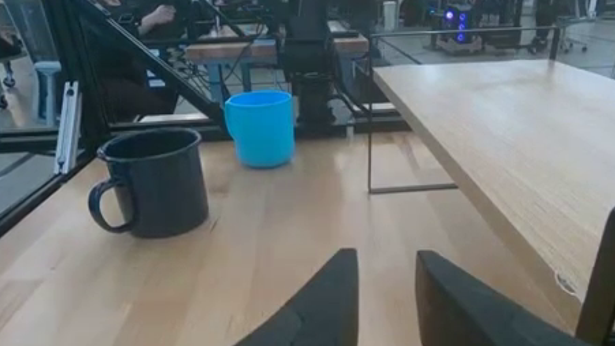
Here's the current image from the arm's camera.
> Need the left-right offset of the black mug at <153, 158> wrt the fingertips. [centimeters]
18.8cm left
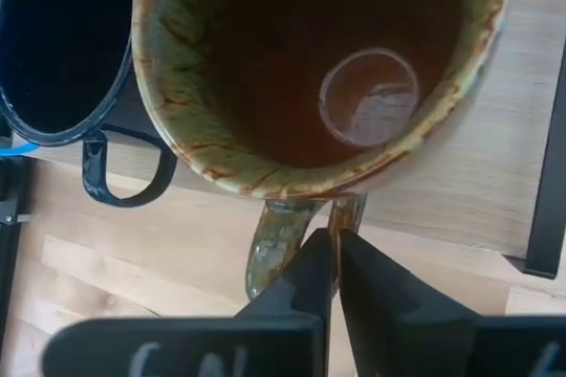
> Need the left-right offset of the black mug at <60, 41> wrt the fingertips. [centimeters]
14.9cm left
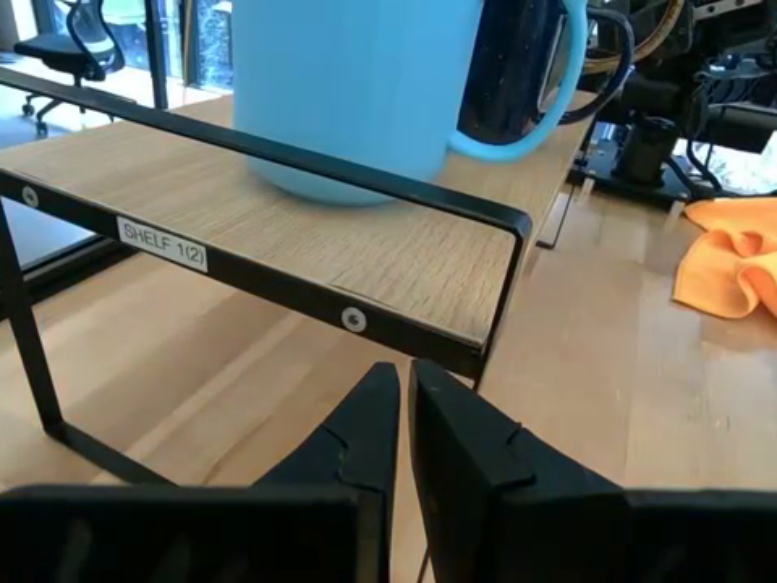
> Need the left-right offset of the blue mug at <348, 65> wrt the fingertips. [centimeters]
1.3cm left
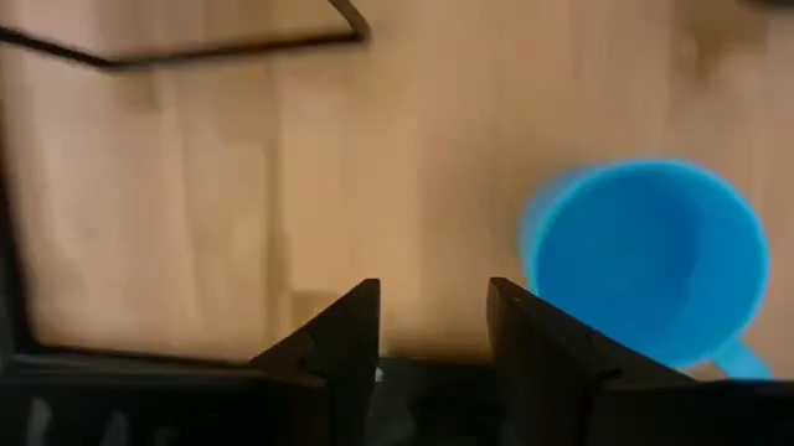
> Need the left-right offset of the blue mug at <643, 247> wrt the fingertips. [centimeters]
13.2cm right
